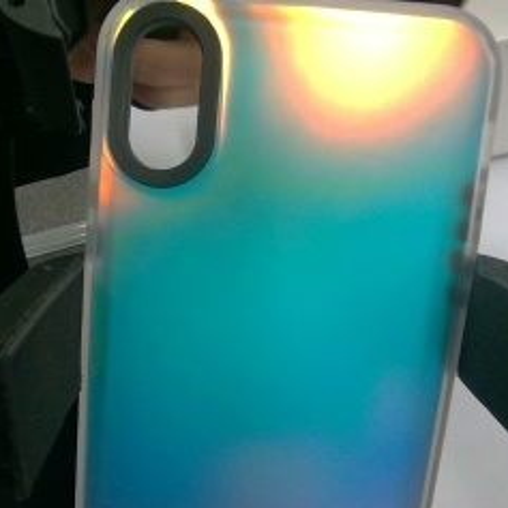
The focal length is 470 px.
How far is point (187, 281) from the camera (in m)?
0.078
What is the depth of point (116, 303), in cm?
7.8
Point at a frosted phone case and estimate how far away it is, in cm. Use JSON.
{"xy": [281, 251], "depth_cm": 7.7}
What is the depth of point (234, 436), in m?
0.082
